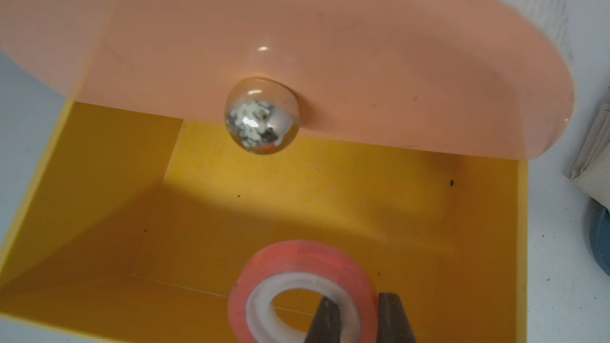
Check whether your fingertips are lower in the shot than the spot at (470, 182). Yes.
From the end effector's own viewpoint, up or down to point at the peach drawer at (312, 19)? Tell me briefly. Move the hand up.
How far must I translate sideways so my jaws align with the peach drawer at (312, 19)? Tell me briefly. Around 1.0 centimeters to the left.
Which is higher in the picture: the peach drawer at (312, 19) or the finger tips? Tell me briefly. In the picture, the peach drawer at (312, 19) appears higher than the finger tips.
